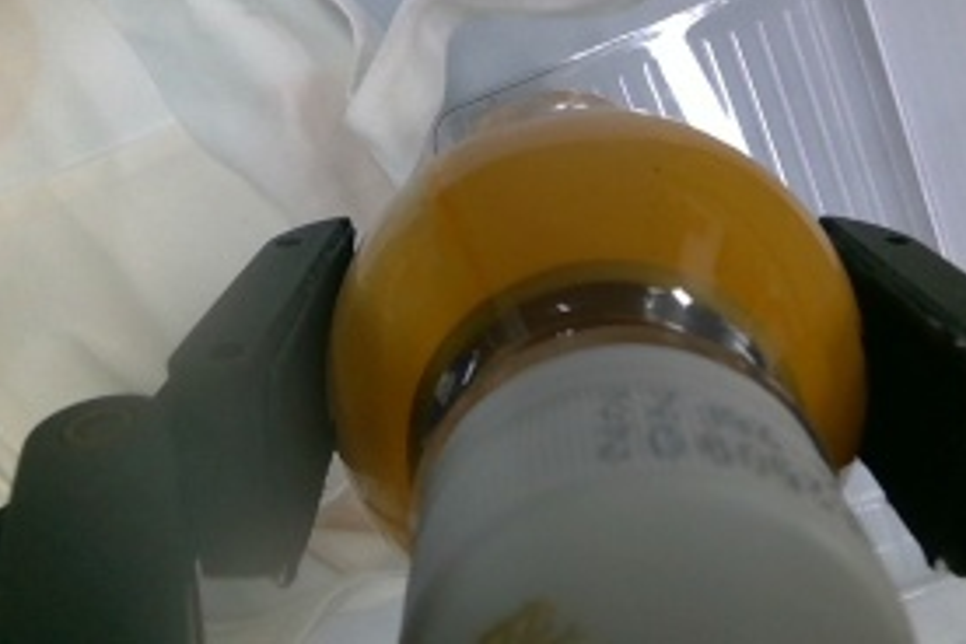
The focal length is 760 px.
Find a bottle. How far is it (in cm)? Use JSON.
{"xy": [600, 369], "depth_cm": 6.4}
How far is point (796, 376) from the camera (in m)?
0.08
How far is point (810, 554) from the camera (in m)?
0.05
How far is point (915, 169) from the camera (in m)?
0.28
